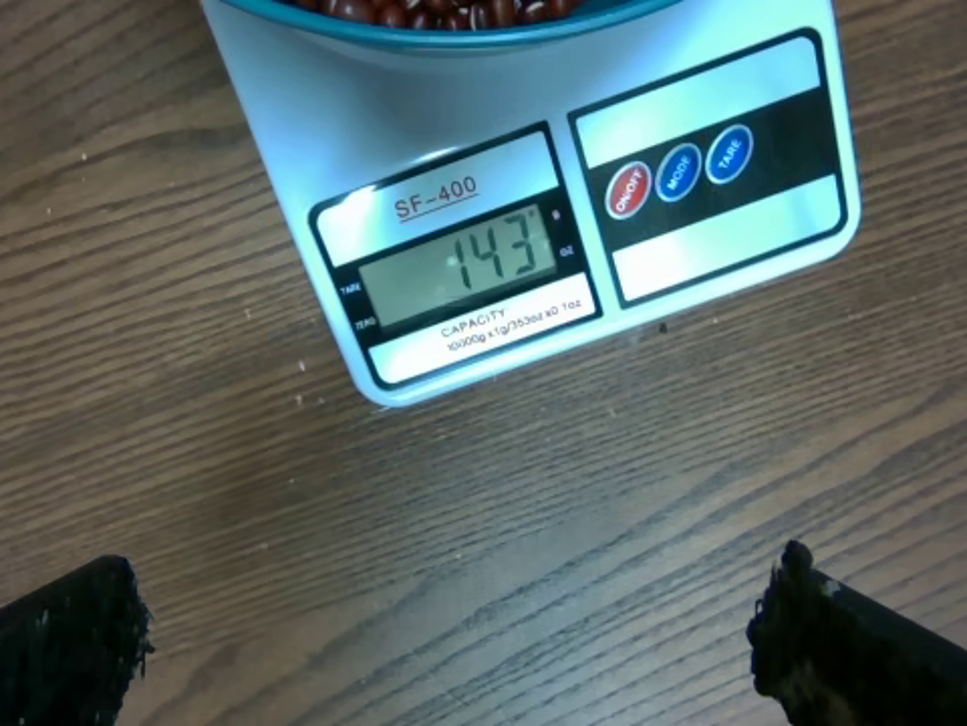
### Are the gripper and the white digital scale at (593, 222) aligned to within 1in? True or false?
false

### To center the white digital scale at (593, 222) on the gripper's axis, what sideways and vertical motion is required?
36mm to the right / 28mm up

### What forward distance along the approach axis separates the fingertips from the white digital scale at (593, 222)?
about 108mm

